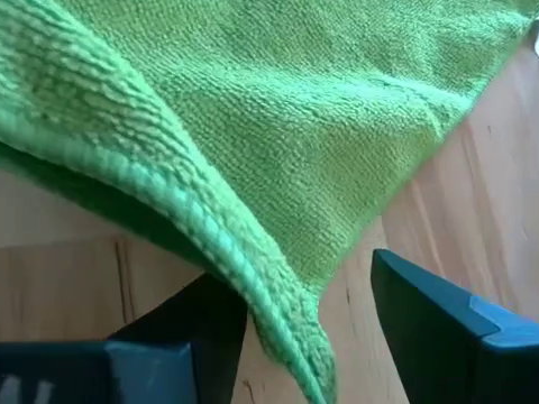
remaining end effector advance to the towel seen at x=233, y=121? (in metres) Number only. 0.026
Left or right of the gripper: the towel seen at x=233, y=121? left
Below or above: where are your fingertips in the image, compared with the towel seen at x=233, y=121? below
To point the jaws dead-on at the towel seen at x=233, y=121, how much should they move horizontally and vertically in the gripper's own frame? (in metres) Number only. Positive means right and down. (-0.025, -0.039)
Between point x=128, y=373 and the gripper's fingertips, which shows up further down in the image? point x=128, y=373
